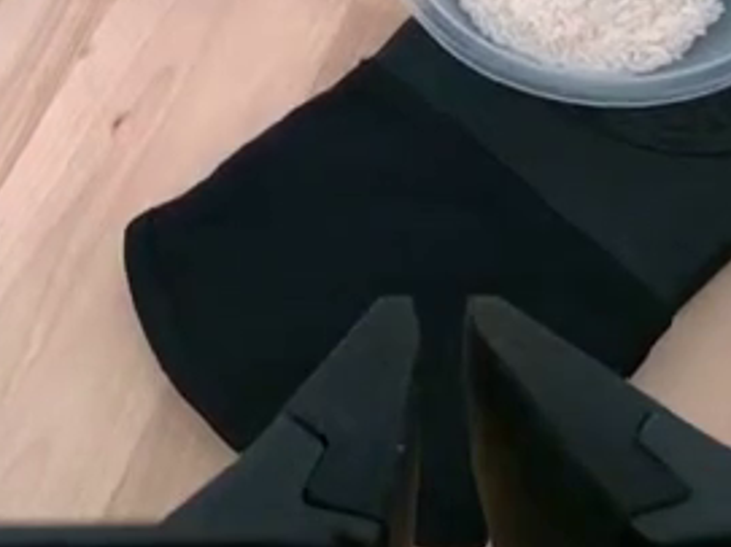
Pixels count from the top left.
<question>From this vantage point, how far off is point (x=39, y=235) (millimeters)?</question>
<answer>It's about 324 millimeters away.</answer>
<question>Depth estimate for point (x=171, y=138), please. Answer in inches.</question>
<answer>Estimated at 13.2 inches.</answer>
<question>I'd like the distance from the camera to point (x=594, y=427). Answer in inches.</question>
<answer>It's 2.8 inches away.</answer>
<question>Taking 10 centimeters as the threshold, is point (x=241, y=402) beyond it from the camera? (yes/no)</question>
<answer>yes</answer>
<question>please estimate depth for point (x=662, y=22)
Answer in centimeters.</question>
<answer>Its depth is about 31.1 centimeters.</answer>
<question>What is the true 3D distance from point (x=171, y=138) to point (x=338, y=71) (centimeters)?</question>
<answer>They're about 7.0 centimeters apart.</answer>
